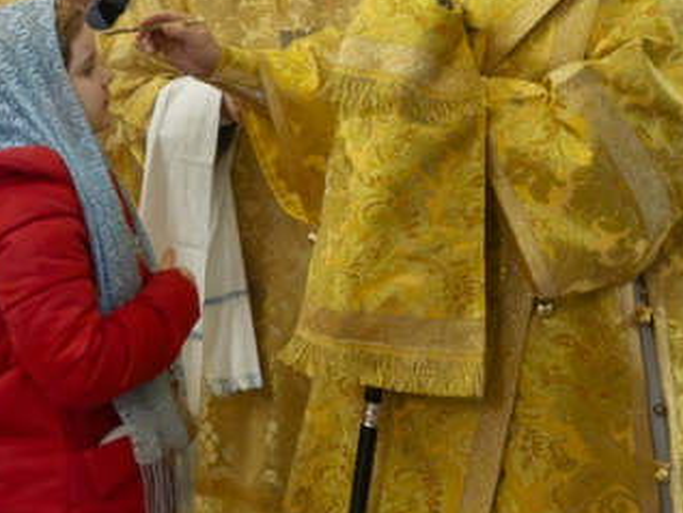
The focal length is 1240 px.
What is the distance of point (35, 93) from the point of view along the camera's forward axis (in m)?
1.87

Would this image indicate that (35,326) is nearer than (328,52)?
Yes

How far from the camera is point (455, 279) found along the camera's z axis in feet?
6.36

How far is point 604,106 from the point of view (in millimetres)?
1836

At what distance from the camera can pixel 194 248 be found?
2.58 metres

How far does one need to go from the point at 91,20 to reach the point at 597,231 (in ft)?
6.87

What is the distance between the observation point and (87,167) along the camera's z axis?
1892 millimetres

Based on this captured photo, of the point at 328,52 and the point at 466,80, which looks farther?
the point at 328,52

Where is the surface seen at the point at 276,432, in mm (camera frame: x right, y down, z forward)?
(-140, 372, 2669)

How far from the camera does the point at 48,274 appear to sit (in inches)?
69.5

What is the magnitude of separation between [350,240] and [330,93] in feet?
0.82

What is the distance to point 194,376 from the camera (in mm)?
2642

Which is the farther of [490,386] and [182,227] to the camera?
[182,227]

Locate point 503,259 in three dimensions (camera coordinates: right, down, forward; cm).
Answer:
(25, 0, 203)

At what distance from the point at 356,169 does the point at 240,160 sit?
806 millimetres

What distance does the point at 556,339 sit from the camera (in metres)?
1.98

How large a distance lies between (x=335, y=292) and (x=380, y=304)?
77 mm

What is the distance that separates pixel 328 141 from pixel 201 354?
555 mm

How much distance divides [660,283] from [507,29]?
1.53ft

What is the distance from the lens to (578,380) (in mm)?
1981

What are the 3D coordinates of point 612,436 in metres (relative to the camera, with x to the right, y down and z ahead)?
(0.41, 0.27, 1.97)
